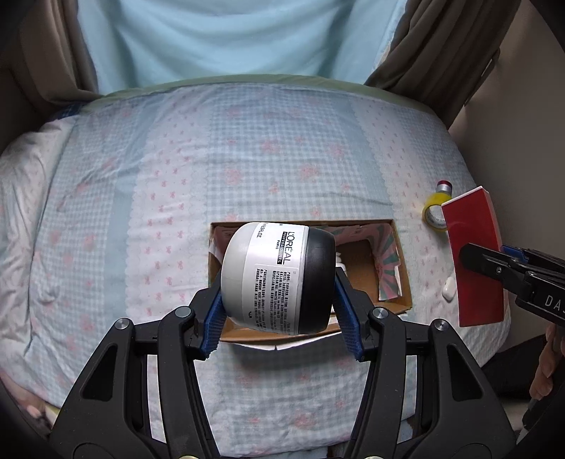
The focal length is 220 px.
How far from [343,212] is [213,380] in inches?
16.79

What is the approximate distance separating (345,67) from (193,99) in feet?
2.31

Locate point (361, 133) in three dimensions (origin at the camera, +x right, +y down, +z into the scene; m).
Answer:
(0.225, -0.235, 0.559)

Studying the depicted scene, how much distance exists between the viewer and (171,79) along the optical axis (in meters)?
0.74

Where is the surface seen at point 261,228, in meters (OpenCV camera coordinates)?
(-0.009, 0.005, 0.092)

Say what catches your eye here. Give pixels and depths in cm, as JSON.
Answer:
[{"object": "white jar", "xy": [279, 277], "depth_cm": 7.8}]

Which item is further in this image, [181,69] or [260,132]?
[181,69]

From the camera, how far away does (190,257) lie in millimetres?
374

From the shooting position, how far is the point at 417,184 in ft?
1.71

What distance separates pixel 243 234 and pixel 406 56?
89.6cm

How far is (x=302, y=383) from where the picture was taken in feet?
1.00

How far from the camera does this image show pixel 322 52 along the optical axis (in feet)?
2.38

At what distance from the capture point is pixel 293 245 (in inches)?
3.27

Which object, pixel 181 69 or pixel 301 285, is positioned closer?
pixel 301 285

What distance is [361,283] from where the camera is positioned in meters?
0.40

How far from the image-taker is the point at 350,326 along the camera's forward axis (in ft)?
0.24

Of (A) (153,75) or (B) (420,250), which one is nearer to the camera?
(B) (420,250)

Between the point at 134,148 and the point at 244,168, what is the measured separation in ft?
1.01
